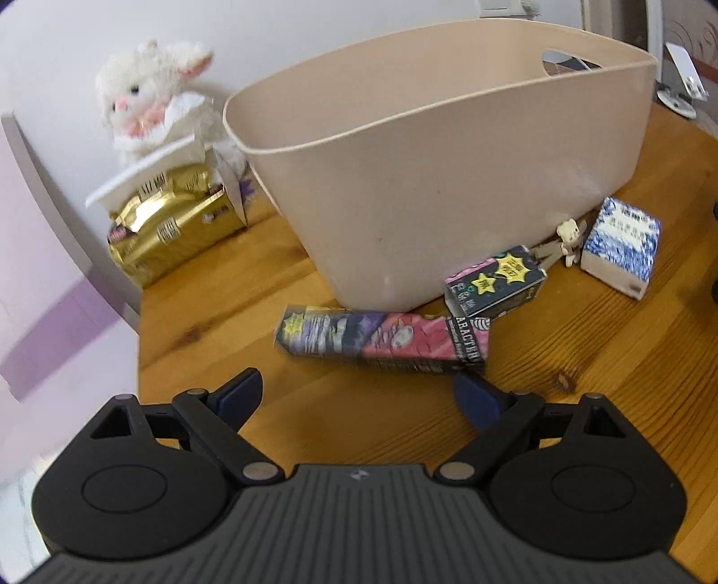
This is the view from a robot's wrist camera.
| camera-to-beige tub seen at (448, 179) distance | 4.7 inches |
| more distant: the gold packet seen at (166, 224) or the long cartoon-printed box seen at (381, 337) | The gold packet |
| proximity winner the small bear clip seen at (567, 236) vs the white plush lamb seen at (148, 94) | The small bear clip |
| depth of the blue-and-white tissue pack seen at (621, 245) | 6.0 inches |
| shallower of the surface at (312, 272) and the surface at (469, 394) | The surface at (469, 394) |
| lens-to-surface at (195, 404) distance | 3.4 inches |
